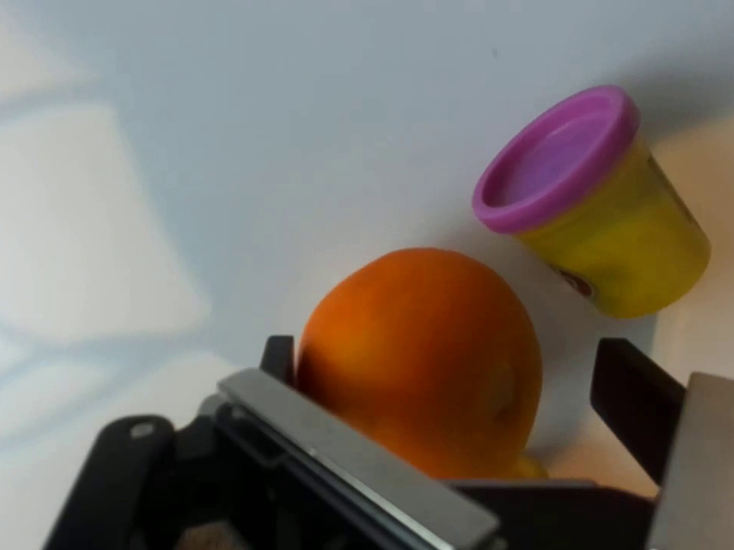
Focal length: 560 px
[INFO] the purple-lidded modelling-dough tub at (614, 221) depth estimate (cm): 14.7
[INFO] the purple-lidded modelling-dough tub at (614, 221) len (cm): 6.7
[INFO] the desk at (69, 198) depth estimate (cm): 20.5
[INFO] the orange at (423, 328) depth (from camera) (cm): 14.7
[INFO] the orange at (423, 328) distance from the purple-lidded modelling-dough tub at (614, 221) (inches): 2.3
